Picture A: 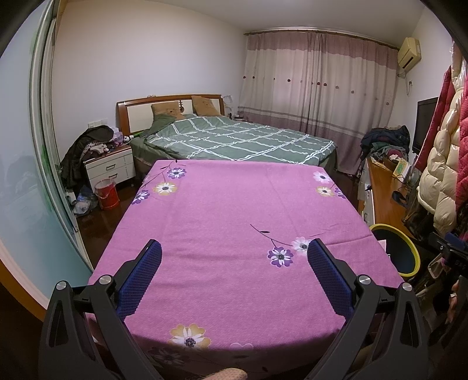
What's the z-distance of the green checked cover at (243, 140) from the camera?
Roughly 174 cm.
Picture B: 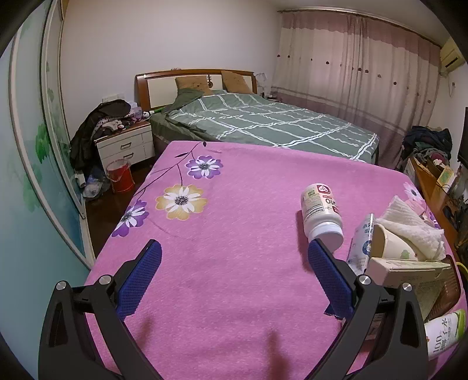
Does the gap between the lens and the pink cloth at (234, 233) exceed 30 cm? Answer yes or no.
No.
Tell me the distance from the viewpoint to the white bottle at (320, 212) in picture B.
Roughly 18 cm.
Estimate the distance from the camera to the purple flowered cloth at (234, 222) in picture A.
Roughly 38 cm.
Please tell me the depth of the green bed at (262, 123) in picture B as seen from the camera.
Roughly 131 cm.
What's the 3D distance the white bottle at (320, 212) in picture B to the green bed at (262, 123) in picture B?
Roughly 127 cm.
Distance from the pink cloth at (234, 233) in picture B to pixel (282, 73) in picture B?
Roughly 352 cm.
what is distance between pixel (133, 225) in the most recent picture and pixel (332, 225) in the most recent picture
Roughly 24 cm.
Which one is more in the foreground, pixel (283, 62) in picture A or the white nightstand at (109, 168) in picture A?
The white nightstand at (109, 168) in picture A.
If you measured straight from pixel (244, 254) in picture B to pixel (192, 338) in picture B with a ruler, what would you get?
Roughly 10 cm.
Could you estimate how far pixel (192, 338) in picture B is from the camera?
Roughly 11 cm.
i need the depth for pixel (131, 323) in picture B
Roughly 11 cm.
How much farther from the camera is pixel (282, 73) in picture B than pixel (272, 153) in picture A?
133 cm.
